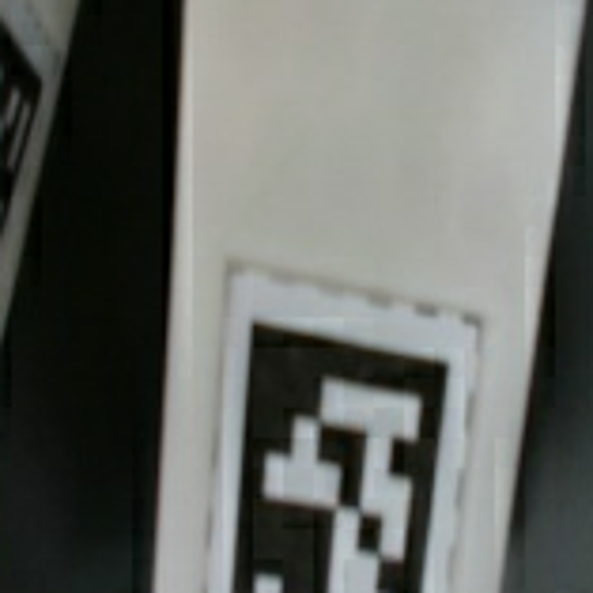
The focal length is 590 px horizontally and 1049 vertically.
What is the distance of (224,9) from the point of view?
52mm

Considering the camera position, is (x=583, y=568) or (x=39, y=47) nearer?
(x=39, y=47)

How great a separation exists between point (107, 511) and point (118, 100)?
0.116ft

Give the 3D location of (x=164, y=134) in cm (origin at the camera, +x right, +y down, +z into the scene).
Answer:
(-1.9, -1.3, 8.6)

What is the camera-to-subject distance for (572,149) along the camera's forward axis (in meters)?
0.09

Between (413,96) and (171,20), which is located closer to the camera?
(413,96)

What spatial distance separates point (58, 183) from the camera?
86mm

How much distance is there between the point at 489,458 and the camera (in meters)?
0.06

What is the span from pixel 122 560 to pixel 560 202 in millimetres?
75

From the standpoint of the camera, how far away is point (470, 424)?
0.194 ft

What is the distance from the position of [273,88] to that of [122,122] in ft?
0.13

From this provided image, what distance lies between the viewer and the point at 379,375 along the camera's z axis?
5.8 cm

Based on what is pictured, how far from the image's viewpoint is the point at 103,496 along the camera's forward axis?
0.09 metres

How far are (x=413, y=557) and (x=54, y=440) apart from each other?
57mm

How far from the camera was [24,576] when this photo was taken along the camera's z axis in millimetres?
93

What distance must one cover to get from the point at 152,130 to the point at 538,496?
0.07 metres

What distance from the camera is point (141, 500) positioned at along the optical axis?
0.09m

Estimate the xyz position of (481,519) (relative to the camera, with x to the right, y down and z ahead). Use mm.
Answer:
(19, 13, 60)

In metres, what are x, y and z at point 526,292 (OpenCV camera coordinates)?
(0.022, 0.000, 0.057)

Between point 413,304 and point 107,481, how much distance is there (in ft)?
0.18

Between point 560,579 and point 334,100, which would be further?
point 560,579
